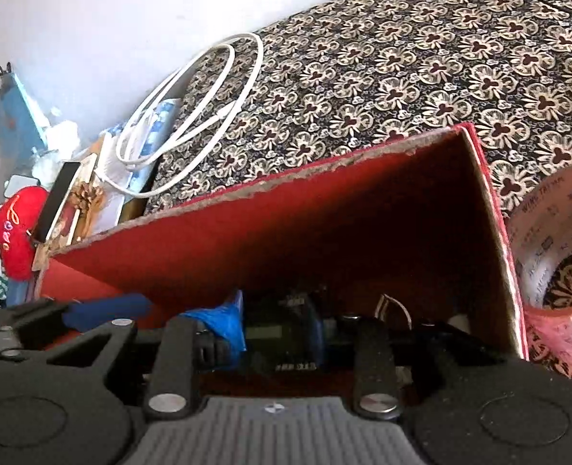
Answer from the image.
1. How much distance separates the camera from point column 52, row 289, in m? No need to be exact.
0.23
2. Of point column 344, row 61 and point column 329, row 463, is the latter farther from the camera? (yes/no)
No.
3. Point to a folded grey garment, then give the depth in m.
Not in view.
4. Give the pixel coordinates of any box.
column 300, row 185
